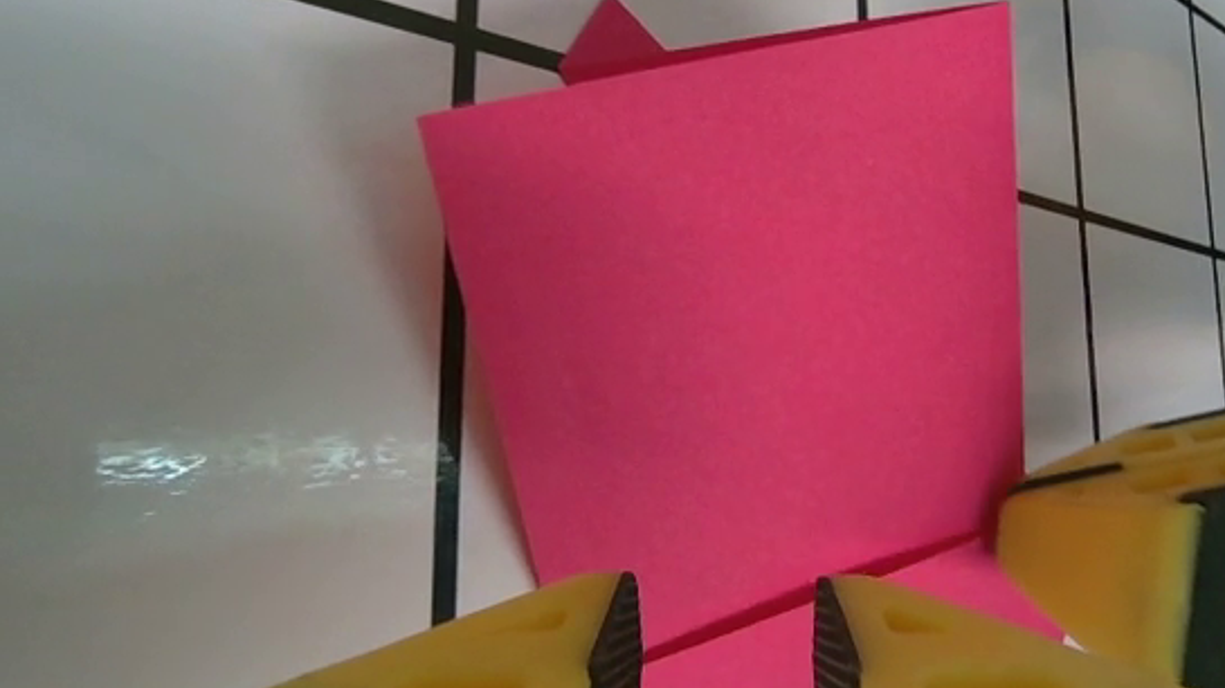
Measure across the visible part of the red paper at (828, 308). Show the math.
Actual size: about 9.1 cm
Opposite edges: (491, 390), (1018, 263)
Apparent size = sqrt((1018 - 491)^2 + (390 - 263)^2) = 542 px
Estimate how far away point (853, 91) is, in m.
0.133
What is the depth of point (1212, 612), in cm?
13.4
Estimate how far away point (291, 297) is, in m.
0.123
